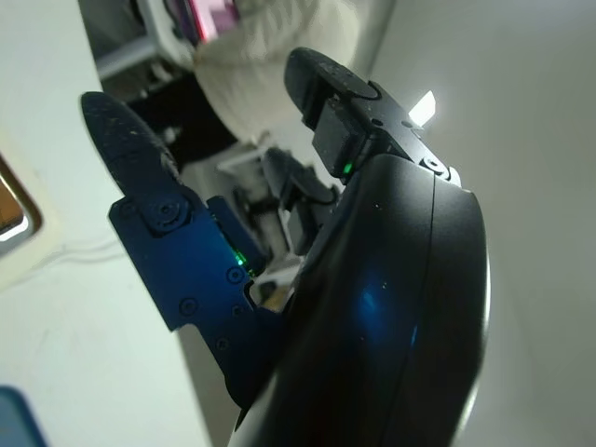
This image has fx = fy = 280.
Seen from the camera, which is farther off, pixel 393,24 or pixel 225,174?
pixel 225,174
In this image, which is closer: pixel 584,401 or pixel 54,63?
pixel 54,63
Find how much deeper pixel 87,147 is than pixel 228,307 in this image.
43.1 centimeters
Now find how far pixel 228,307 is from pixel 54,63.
64.2 centimeters
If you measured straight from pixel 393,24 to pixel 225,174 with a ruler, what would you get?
295.9 centimeters
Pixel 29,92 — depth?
41.5 centimeters
